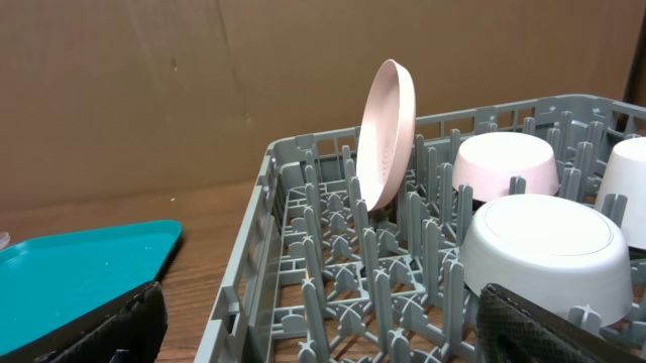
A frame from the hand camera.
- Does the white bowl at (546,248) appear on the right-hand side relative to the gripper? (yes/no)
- yes
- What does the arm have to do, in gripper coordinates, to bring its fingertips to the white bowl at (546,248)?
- 15.6 cm right, then 6.5 cm down, then 11.4 cm forward
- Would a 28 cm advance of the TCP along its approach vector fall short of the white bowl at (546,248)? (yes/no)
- no
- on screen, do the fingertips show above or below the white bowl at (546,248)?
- below
